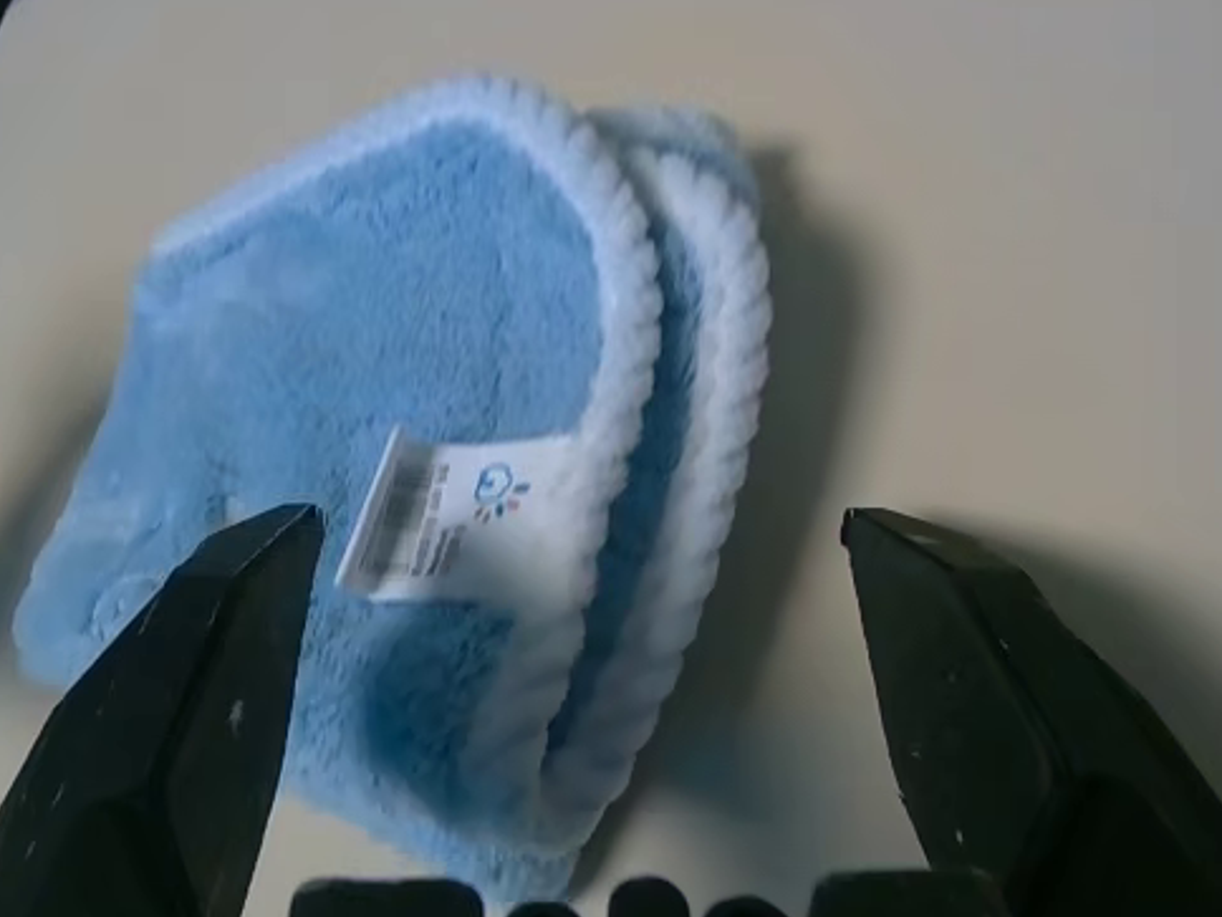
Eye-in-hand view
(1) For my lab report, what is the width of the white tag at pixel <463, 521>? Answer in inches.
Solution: About 0.9 inches.
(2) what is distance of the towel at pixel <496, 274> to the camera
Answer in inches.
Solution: Looks like 6.1 inches.
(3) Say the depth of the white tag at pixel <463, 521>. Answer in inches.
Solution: Somewhere near 5.6 inches.
